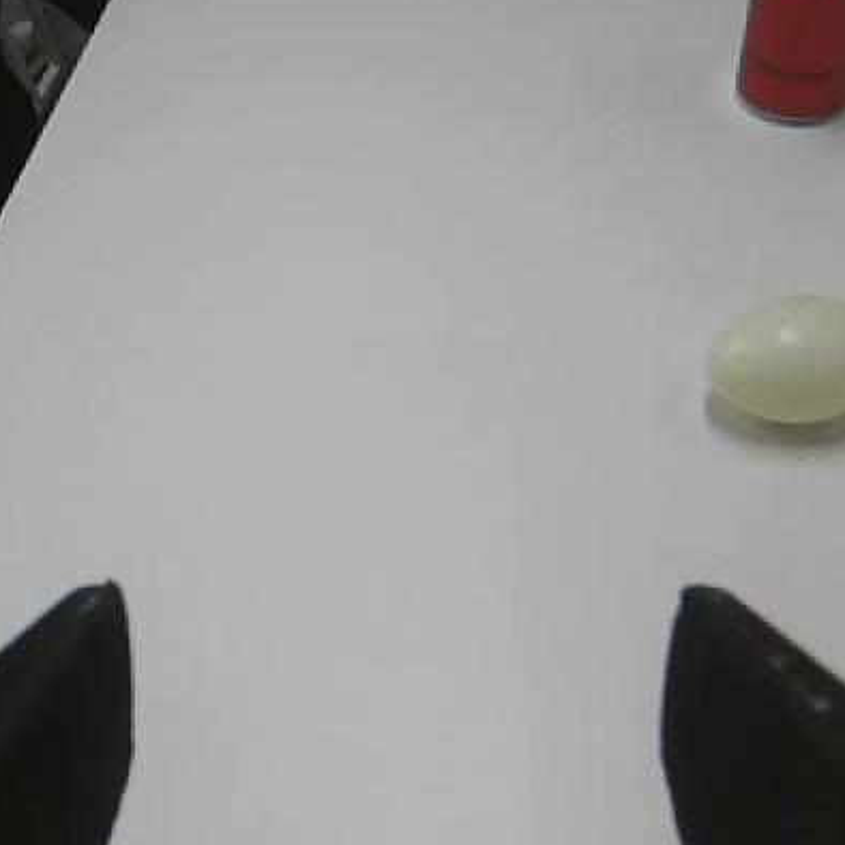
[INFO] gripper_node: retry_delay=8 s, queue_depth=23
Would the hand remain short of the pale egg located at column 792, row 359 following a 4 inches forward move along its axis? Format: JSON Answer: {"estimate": true}
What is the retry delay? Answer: The retry delay is 8 s.
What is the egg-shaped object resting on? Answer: A white surface
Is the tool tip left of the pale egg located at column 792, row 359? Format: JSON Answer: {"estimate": true}
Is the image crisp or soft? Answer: The image looks rather soft, with little fine detail.
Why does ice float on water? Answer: Ice floats because it is less dense than liquid water.
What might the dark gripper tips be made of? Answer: Black plastic or rubber, it seems
